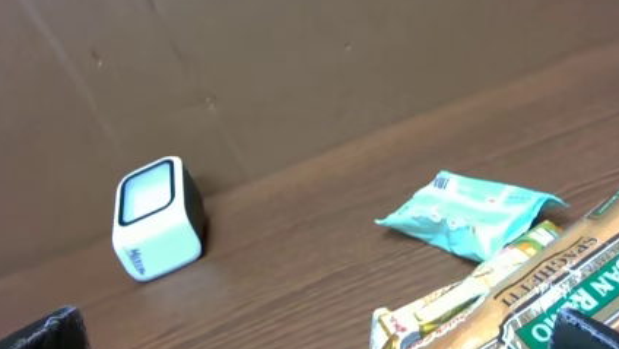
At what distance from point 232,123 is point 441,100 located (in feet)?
0.911

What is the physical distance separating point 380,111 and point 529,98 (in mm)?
181

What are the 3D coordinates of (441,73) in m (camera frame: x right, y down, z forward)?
(0.169, -0.128, 0.598)

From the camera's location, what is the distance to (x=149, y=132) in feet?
2.119

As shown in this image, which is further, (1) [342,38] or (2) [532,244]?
(1) [342,38]

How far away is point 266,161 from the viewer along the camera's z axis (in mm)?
660

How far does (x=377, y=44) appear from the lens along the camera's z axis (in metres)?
0.582

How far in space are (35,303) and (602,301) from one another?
650 mm

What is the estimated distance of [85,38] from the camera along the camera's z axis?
23.18 inches

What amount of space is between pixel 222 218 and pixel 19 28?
1.131ft

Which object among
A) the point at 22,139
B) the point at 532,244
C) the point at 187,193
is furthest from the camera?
the point at 22,139

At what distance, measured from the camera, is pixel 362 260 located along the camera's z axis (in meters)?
0.417

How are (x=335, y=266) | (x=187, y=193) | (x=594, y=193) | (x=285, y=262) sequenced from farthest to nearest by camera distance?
(x=187, y=193) > (x=285, y=262) > (x=335, y=266) > (x=594, y=193)

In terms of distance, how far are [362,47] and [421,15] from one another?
7.9 cm

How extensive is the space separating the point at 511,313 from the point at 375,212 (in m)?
0.262

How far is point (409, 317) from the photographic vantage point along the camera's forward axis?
0.271m

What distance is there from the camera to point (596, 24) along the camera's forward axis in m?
0.564

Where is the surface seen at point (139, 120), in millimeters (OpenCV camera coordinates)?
(-228, -73, 638)

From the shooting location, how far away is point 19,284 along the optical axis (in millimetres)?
705

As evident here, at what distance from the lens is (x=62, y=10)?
1.880 feet

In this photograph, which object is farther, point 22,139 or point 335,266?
point 22,139

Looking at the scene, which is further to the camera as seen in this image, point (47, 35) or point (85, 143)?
point (85, 143)

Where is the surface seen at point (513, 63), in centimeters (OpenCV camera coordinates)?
(25.8, -14.0, 58.8)
